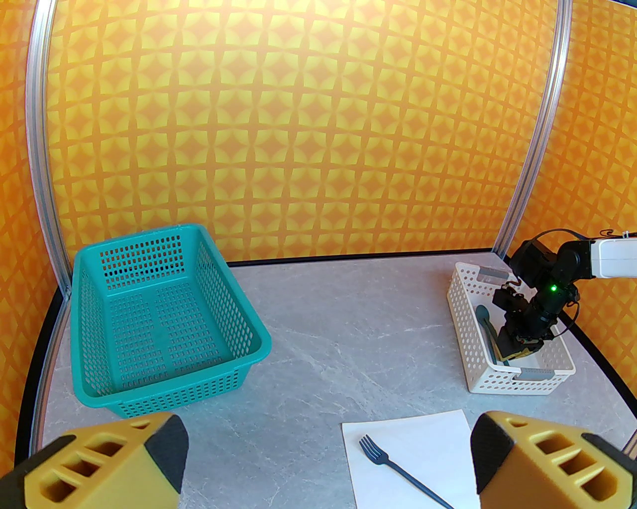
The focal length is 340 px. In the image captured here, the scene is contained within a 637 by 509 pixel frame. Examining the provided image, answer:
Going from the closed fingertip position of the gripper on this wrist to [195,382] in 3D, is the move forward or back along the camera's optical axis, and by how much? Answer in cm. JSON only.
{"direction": "forward", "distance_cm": 23.8}

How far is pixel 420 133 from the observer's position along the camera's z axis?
0.67 metres

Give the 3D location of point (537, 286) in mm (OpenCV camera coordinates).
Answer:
(356, 34, 462)

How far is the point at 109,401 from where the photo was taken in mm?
276

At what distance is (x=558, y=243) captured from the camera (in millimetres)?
742

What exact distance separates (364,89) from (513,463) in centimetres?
64.9

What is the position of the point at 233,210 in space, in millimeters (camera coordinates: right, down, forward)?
(-173, -111, 644)

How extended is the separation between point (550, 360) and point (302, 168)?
0.62 meters

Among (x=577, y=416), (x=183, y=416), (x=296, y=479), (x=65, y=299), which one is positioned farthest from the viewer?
(x=65, y=299)

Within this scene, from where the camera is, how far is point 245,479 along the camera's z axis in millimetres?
333

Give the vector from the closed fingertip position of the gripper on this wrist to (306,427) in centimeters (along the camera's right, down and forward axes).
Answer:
(-1.4, 17.1, 32.0)

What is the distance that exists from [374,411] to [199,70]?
2.027 ft

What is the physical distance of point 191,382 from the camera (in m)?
0.33

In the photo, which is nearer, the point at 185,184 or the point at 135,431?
the point at 135,431

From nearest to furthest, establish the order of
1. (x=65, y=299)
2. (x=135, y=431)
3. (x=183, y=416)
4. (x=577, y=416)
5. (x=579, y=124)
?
1. (x=135, y=431)
2. (x=183, y=416)
3. (x=577, y=416)
4. (x=65, y=299)
5. (x=579, y=124)

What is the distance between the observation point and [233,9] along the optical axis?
41.8cm

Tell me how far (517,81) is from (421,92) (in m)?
0.31

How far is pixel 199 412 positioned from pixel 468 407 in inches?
15.99

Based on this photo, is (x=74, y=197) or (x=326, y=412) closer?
(x=326, y=412)

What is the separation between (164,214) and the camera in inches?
23.59

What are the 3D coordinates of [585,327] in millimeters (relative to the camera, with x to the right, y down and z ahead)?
(709, 164, 656)

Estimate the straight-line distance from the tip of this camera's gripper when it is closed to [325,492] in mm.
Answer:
332

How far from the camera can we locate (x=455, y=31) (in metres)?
0.53

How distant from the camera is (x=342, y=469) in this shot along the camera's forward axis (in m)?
0.36

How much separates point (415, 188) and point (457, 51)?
348 mm

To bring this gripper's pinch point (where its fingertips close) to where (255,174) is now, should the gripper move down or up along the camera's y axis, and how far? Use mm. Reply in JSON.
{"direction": "up", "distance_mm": 221}

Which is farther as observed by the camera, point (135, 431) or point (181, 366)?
point (181, 366)
